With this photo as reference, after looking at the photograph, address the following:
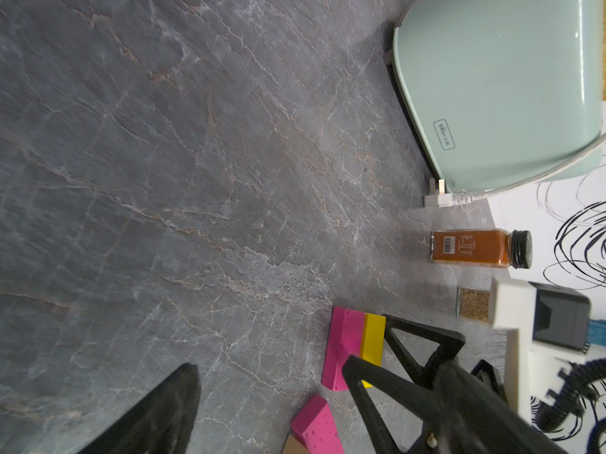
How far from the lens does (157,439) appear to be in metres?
0.074

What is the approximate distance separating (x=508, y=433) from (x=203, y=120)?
181 mm

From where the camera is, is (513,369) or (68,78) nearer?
(68,78)

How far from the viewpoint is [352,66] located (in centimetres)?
24.9

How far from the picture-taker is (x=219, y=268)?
16.0 centimetres

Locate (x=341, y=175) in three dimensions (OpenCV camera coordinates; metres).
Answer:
(0.036, -0.044, 0.234)

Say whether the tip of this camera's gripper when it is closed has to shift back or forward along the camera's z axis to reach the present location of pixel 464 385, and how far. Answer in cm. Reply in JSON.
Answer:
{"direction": "back", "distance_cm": 2.0}

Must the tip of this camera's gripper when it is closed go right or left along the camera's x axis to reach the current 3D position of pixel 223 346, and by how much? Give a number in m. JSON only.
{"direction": "left", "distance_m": 0.054}

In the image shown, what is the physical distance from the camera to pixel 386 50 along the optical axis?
0.944ft

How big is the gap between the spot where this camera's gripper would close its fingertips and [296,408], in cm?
12.8

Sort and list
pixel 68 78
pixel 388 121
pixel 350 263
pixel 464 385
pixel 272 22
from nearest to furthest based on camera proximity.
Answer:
1. pixel 464 385
2. pixel 68 78
3. pixel 272 22
4. pixel 350 263
5. pixel 388 121

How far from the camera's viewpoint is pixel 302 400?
198 millimetres

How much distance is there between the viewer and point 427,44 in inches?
9.50

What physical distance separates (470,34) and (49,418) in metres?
0.361

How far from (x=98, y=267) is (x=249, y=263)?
0.077 meters

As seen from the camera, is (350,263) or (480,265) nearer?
(350,263)

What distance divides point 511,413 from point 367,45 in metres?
0.301

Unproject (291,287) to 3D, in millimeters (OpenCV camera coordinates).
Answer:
(-8, 43, 194)

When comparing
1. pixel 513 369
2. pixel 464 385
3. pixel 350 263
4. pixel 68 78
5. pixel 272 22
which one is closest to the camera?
pixel 464 385

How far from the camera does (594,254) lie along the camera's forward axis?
0.563m

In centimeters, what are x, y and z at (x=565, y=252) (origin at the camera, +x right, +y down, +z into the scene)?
(65.0, 5.9, 59.3)

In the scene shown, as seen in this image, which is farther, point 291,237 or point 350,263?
point 350,263

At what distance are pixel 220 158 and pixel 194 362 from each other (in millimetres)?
114

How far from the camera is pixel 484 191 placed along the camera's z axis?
288 millimetres

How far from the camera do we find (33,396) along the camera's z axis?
0.109 m

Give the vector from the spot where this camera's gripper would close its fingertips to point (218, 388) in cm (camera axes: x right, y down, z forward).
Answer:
(-5.6, 4.1, 6.2)

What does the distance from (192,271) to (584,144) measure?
1.157 ft
